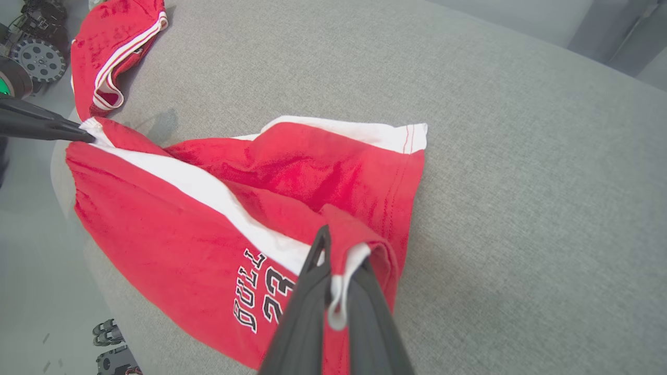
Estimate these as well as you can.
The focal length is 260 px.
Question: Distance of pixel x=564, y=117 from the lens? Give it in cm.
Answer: Depth: 17.2 cm.

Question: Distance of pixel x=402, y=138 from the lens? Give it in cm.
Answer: Depth: 19.7 cm.

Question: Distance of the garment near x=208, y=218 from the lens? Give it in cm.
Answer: Depth: 17.5 cm.

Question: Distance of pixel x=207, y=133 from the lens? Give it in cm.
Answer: Depth: 27.4 cm.

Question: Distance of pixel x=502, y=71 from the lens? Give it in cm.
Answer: Depth: 19.8 cm.

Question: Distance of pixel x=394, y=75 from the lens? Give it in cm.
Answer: Depth: 22.4 cm.

